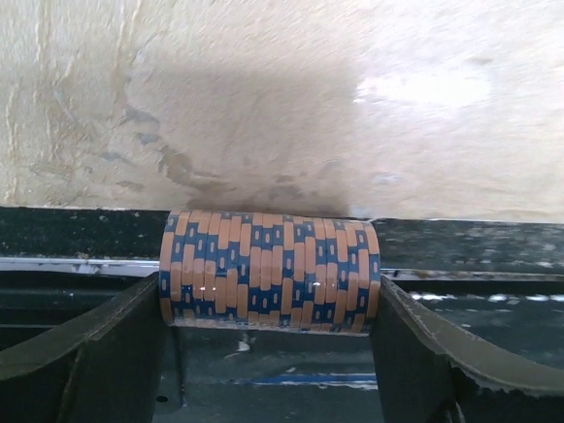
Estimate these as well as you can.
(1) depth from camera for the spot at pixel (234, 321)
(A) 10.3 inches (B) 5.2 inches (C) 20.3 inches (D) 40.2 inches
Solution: B
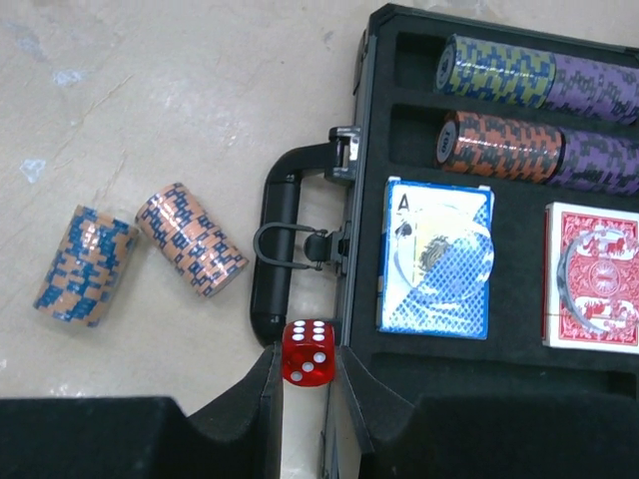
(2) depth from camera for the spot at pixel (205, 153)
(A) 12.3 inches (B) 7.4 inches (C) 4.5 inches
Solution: A
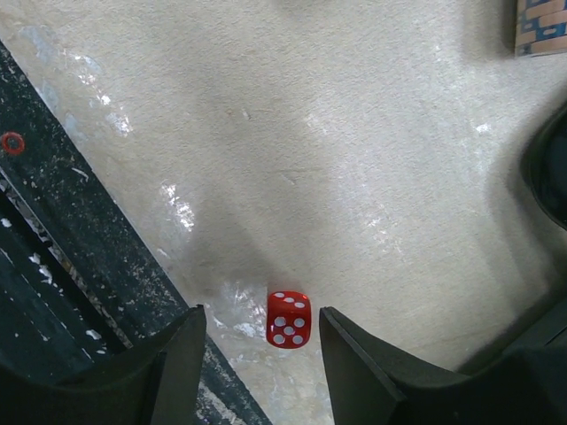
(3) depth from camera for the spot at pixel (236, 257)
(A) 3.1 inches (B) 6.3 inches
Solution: B
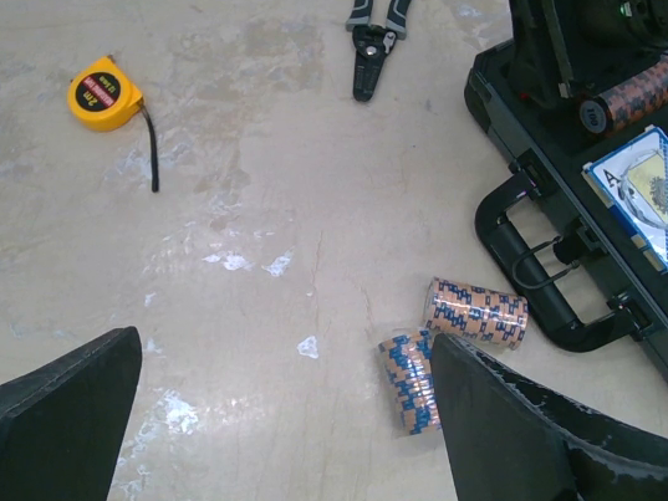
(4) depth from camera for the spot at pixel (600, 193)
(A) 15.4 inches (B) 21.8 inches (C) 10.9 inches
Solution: A
